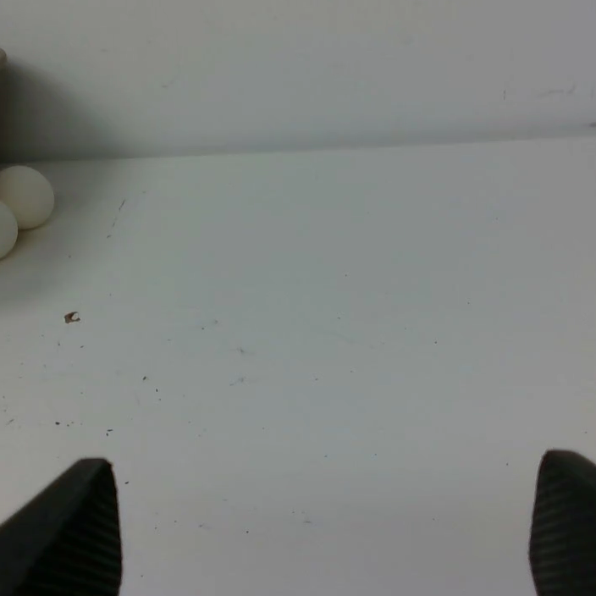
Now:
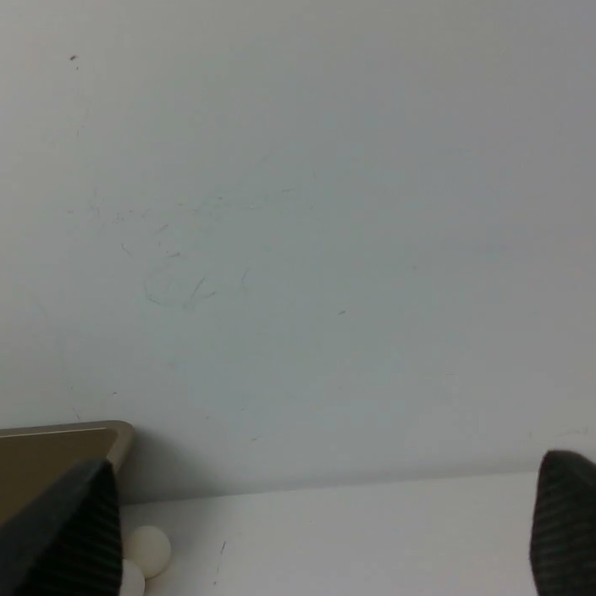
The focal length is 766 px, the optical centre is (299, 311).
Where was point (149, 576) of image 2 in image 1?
[25, 227]
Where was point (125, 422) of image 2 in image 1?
out of view
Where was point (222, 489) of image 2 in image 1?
[121, 149]
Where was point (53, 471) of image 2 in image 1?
out of view
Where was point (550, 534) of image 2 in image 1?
on the gripper
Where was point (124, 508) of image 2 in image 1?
[1, 168]
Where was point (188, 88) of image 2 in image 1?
out of view
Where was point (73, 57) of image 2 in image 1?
out of view
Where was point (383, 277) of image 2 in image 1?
out of view
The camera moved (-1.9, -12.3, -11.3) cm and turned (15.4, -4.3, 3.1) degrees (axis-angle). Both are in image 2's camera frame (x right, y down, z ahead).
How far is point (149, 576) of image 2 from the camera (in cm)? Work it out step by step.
Same point in image 1: (25, 227)
Lens distortion: small
Without the rotation = (25, 227) rotated by (-15.4, 4.3, -3.1) degrees = (88, 447)
Parallax in y = 447 - 576 = -129 px
Pixels from centre = 447 - 311 = 136 px
Depth = (focal length * move down - pixels from centre * move ahead) / parallax = (766 * (-12.3) - 136 * (-11.3)) / (-129) = (-9421.8 - (-1536.8)) / (-129) = -7885 / (-129) = 61.1 cm
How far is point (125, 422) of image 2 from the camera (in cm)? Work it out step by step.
Same point in image 1: out of view, so can't triangulate
Depth by eye: about 69.4 cm
